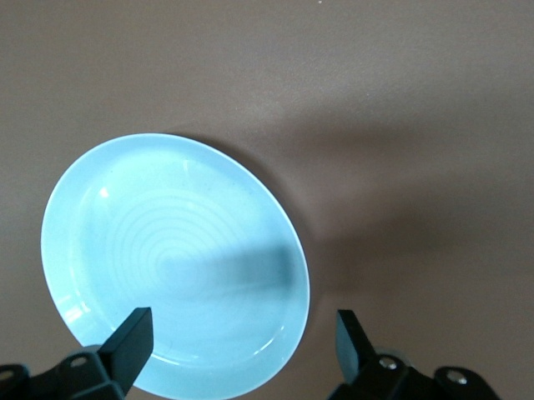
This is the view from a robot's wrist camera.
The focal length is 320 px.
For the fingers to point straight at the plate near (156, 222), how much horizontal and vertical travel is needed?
2.4 inches to the left and 1.6 inches up to line up with the plate.
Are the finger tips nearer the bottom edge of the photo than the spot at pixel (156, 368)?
No.
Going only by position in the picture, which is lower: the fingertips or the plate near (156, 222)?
The fingertips are lower in the picture.
